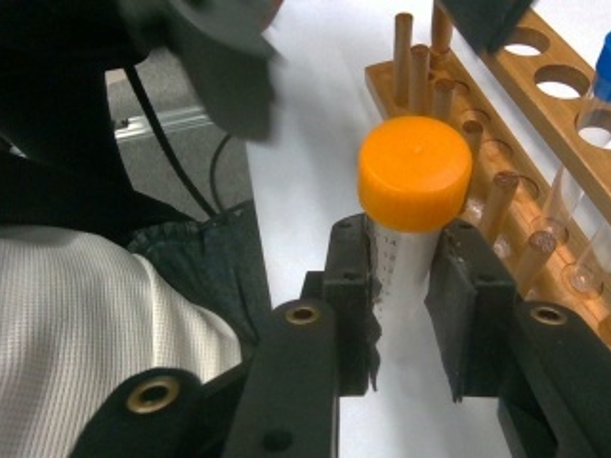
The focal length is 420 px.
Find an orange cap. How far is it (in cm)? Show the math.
Position in the image: (415, 161)
Endpoints: (415, 117), (415, 231)
Apparent size = 231 - 117 = 114 px
Physical size ≈ 1.8 cm
Distance = focal length * physical size / apparent size = 420 * 1.8 / 114 = 6.6 cm
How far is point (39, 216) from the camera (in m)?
0.274
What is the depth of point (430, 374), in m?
0.193
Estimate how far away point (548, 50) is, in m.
0.185
